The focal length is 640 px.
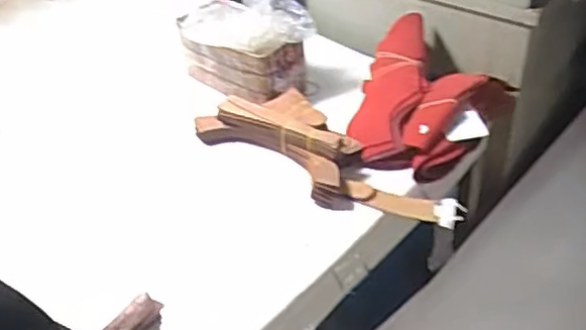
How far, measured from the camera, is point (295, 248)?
1.014 m

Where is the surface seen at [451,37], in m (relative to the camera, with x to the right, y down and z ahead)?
(0.265, -0.212, 1.049)

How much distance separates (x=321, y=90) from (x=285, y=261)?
11.28 inches

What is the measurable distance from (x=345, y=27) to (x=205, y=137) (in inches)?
17.76

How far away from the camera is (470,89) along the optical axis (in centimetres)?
85.9

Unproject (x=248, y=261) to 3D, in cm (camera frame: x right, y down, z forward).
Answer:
(-7.5, 16.5, 109.5)

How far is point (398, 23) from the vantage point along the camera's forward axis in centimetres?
101.2

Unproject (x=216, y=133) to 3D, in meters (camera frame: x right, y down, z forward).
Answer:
(-0.110, -0.045, 0.924)

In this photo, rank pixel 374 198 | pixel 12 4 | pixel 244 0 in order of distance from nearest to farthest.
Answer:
1. pixel 374 198
2. pixel 244 0
3. pixel 12 4

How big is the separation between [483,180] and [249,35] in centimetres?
43.4

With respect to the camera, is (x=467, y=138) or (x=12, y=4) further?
(x=12, y=4)

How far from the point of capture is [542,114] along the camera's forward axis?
1122 millimetres

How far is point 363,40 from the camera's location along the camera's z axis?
1.221 meters

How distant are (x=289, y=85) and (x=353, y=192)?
0.693ft

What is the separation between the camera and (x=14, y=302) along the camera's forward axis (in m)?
0.377

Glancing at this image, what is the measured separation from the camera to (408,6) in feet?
3.510

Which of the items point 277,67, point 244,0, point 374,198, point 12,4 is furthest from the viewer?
point 12,4

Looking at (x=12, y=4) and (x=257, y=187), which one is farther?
(x=12, y=4)

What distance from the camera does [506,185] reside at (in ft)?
3.553

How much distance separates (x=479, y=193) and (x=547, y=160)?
0.728ft

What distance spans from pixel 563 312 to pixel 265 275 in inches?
19.43

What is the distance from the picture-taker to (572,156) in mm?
1184

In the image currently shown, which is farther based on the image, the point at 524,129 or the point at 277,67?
the point at 524,129
